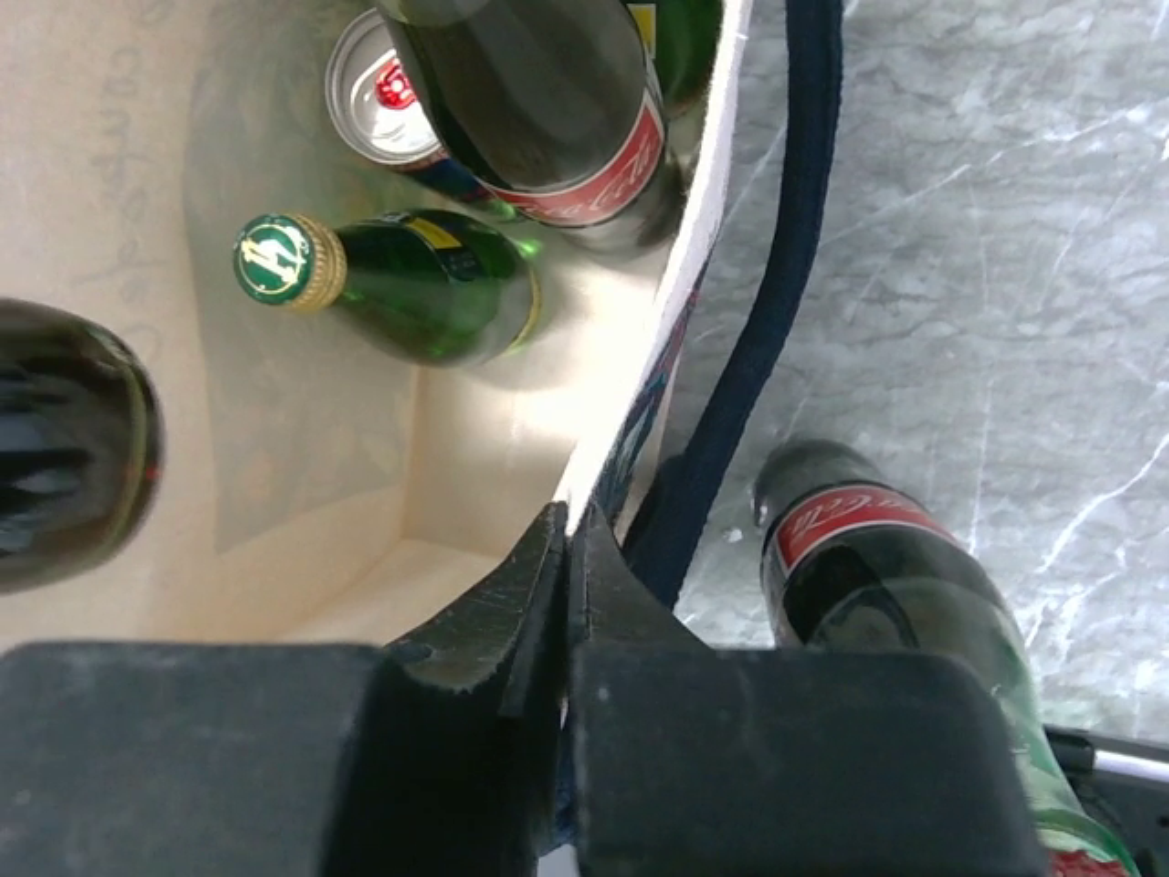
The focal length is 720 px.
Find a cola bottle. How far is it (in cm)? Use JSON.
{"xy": [537, 90], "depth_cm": 15.7}
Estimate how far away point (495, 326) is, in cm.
31.3
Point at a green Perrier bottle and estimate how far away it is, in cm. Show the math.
Pixel: (431, 284)
Opposite edges: (387, 214), (387, 348)
Size in the image = 348 - 214 = 134 px
Actual size ≈ 4.7 cm
Distance = focal length · actual size / size in the image = 720 · 4.7 / 134 = 25.3 cm
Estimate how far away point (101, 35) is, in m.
0.187
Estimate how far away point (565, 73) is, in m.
0.158
